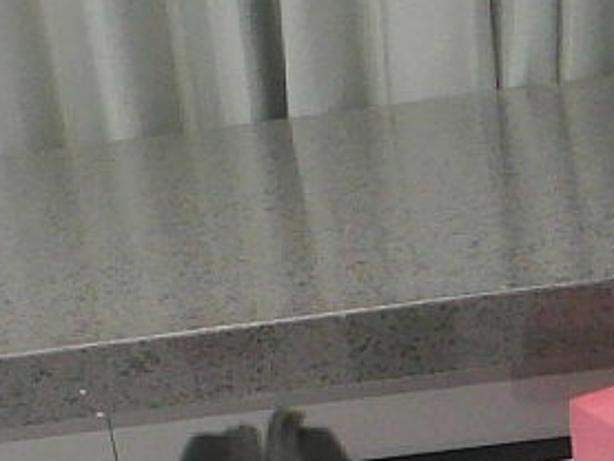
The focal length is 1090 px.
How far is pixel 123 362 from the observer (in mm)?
533

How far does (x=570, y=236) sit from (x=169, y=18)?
0.605 metres

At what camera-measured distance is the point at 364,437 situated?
553mm

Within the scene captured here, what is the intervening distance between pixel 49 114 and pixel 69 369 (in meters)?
0.629

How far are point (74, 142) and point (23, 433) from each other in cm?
61.9

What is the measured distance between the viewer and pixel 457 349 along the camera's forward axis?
0.538m

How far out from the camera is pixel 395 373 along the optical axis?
0.542 m

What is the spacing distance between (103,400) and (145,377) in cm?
2.5

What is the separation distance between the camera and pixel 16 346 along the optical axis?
0.543 metres

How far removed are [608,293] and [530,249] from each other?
70 millimetres

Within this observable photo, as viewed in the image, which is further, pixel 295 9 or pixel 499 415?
pixel 295 9

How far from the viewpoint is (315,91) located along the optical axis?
1.092 m

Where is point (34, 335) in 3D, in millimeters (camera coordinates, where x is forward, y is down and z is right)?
(555, 54, -140)

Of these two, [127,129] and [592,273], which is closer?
[592,273]

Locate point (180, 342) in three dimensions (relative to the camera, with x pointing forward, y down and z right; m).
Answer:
(0.531, 0.055, -0.062)

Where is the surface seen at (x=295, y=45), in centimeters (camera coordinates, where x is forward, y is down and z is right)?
(107.4, -18.1, -1.1)

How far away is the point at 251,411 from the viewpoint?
54.5 centimetres

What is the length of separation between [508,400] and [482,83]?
1.981ft

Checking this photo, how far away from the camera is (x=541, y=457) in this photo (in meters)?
0.558

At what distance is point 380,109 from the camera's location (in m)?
1.085
